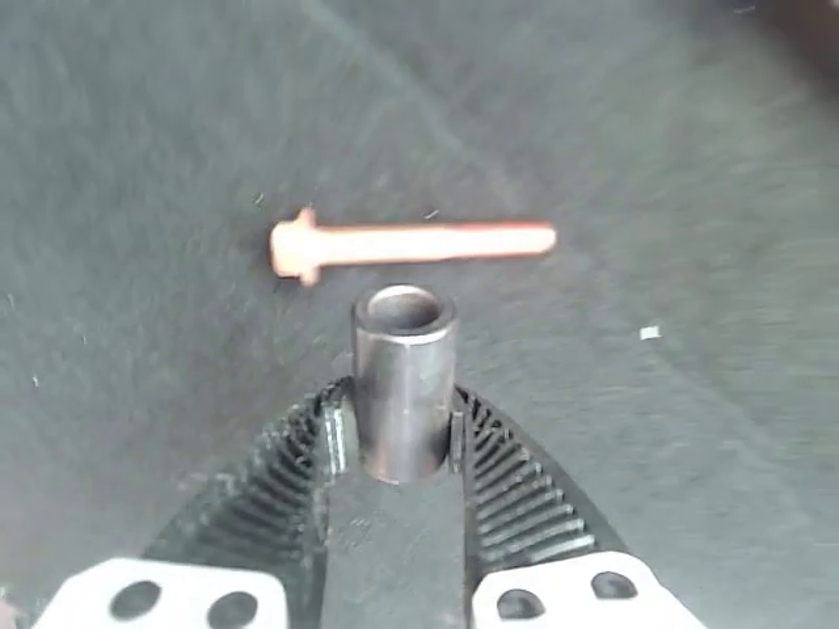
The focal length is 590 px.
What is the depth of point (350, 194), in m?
0.169
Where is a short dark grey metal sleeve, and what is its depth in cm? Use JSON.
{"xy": [383, 380], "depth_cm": 10.5}
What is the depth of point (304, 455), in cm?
10.2
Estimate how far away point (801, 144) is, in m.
0.169
